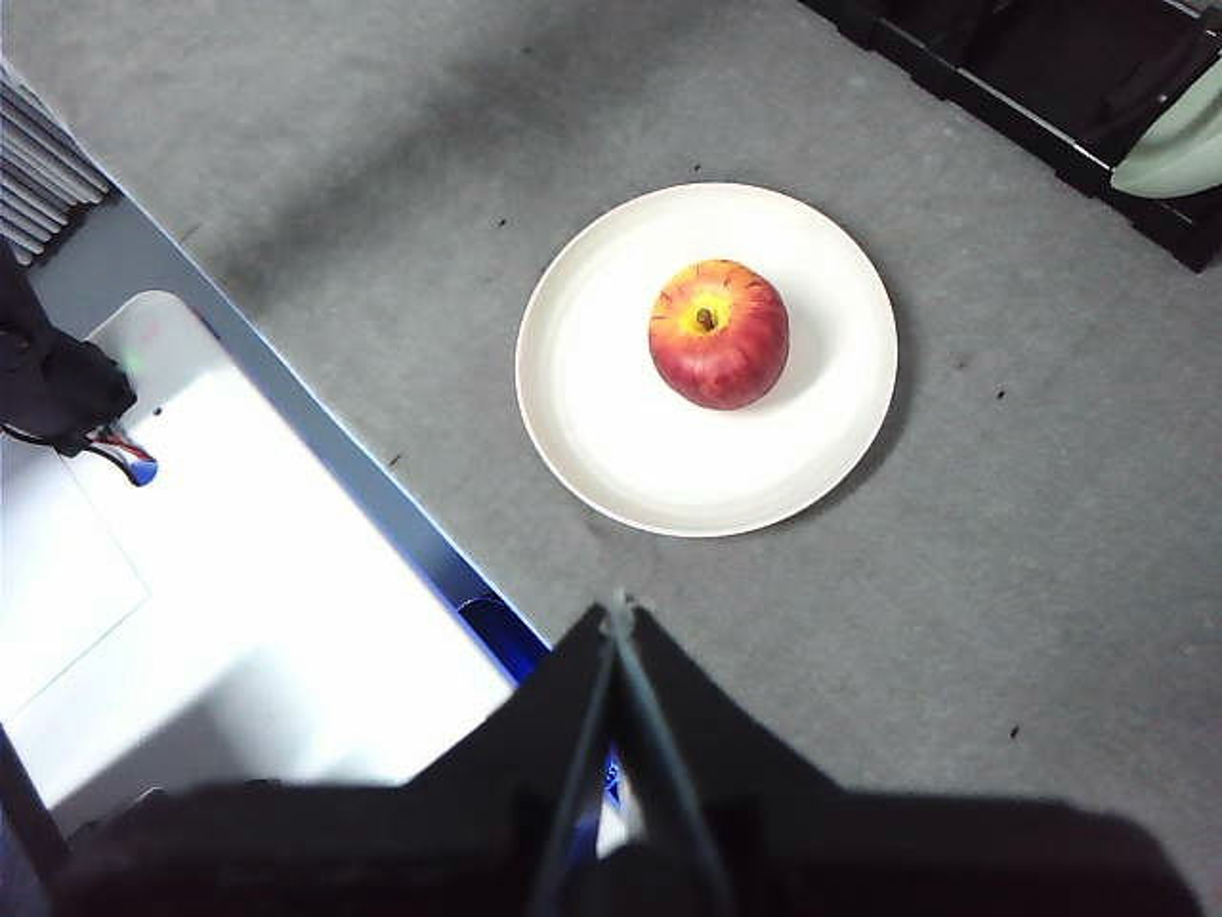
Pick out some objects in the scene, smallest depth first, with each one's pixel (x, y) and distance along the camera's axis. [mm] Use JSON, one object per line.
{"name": "red apple", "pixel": [718, 331], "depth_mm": 411}
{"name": "white plate", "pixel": [594, 407], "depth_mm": 471}
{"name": "black dish rack", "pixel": [1075, 85], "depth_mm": 475}

